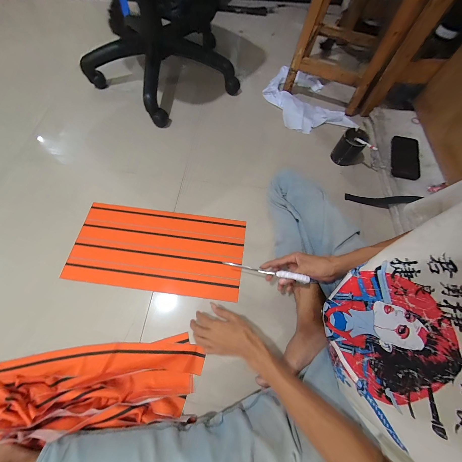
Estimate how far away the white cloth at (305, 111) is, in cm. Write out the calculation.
Edges: (262, 90), (358, 127)
Actual span ≈ 43.1 cm
Span in the image = √((358 − 262)² + (127 − 90)²) = 103 px
Focal length ≈ 200 px
Depth = focal length × actual span ÷ span in the image = 200 × 43.1 ÷ 103 = 83.7 cm
